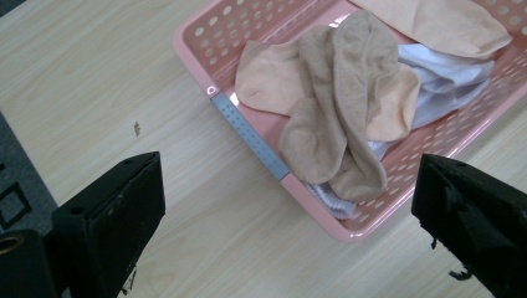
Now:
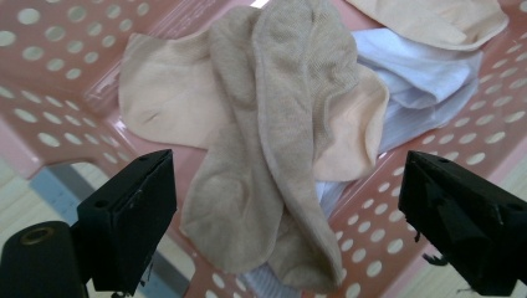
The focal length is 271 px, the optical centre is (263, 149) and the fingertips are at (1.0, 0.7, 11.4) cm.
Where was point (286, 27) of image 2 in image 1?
[353, 33]
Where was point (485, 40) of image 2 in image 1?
[493, 51]
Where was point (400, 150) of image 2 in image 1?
[430, 127]
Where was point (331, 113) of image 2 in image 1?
[379, 91]
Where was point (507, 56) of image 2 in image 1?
[514, 64]
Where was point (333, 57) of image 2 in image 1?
[382, 53]
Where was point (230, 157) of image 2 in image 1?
[308, 117]
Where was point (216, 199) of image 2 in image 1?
[298, 143]
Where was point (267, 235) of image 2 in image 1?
[334, 161]
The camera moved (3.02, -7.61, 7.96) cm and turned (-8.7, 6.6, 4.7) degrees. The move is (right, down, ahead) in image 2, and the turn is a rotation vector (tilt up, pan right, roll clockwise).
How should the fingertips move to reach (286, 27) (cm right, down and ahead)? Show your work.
Match in image 1: (353, 33)
Lens distortion: small
With the camera's turn undone = (353, 33) rotated by (8.7, -6.6, -4.7) degrees = (313, -21)
Parallax in y = -21 − 27 = -48 px
Pixels from centre = -21 − 149 = -170 px
Depth = (focal length × move down − pixels from centre × move ahead) ÷ parallax = (271 × (-7.61) − (-170) × 7.96) ÷ (-48) = (-2062.31 − (-1353.2)) ÷ (-48) = -709.11 ÷ (-48) = 14.8 cm
Right of the camera = (x − centre x) × depth ÷ focal length = (286 − 263) × 14.8 ÷ 271 = 1.3 cm
Down from the camera = (y − centre y) × depth ÷ focal length = (27 − 149) × 14.8 ÷ 271 = -6.7 cm
From the fingertips = (right, down, depth) − fingertips = (1.3, -6.7, 14.8) − (1.0, 0.7, 11.4) = (0.3, -7.4, 3.4) cm
Is that point where the fingertips would close? no
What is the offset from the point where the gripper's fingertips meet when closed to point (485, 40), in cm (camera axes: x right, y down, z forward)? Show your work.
Match in image 1: (493, 51)
Lens distortion: small
With the camera's turn undone = (493, 51) rotated by (8.7, -6.6, -4.7) degrees = (448, -5)
Parallax in y = -5 − 40 = -45 px
Pixels from centre = -5 − 149 = -154 px
Depth = (focal length × move down − pixels from centre × move ahead) ÷ parallax = (271 × (-7.61) − (-154) × 7.96) ÷ (-45) = (-2062.31 − (-1225.84)) ÷ (-45) = -836.47 ÷ (-45) = 18.6 cm
Right of the camera ≈ 15.4 cm
Down from the camera ≈ -7.6 cm
From the fingertips = (right, down, depth) − fingertips = (15.4, -7.6, 18.6) − (1.0, 0.7, 11.4) = (14.4, -8.3, 7.2) cm
Is that point where the fingertips would close? no
